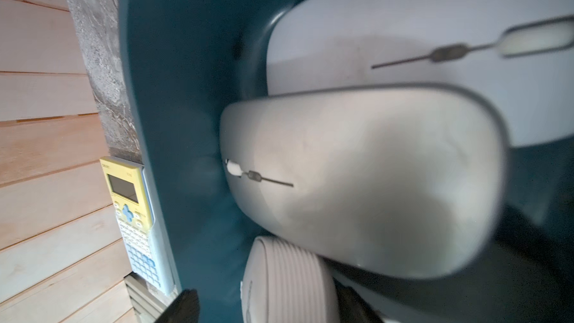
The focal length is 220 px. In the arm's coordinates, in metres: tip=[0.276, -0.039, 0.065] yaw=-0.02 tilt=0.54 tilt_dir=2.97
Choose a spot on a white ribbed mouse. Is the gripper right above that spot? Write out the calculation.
White ribbed mouse: at (287, 296)
Where the gripper would land: (267, 295)
Offset right in the picture ~ 0.011 m
Offset up in the picture ~ 0.008 m
Picture right, in the arm's axes = (cos(yaw), sin(yaw)) = (cos(-0.02), sin(-0.02)) = (1.000, -0.020)
Picture up, in the arm's axes = (-sin(yaw), cos(yaw)) = (0.020, 1.000)
Move = offset right * picture right + offset up * picture up = 0.011 * (1.000, -0.020) + 0.008 * (0.020, 1.000) = (0.011, 0.008) m
Target = tip + move = (0.276, -0.039) + (0.011, 0.008) = (0.287, -0.031) m
Length of the move = sqrt(0.011**2 + 0.008**2) = 0.014 m
Lined up (within 0.02 m)? 0.014 < 0.02, so yes
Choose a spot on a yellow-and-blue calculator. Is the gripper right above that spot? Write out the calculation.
Yellow-and-blue calculator: at (132, 216)
Where the gripper would land: (267, 295)
Offset right in the picture ~ -0.207 m
Offset up in the picture ~ -0.054 m (as if seen from straight overhead; perspective puts the point's pixel above the landing spot)
Picture right, in the arm's axes = (cos(yaw), sin(yaw)) = (cos(-0.02), sin(-0.02)) = (1.000, -0.020)
Picture up, in the arm's axes = (-sin(yaw), cos(yaw)) = (0.020, 1.000)
Move = offset right * picture right + offset up * picture up = -0.207 * (1.000, -0.020) + (-0.054) * (0.020, 1.000) = (-0.208, -0.050) m
Target = tip + move = (0.276, -0.039) + (-0.208, -0.050) = (0.068, -0.089) m
Length of the move = sqrt((-0.208)**2 + (-0.050)**2) = 0.214 m
Lined up (within 0.02 m)? 0.214 >= 0.02, so no
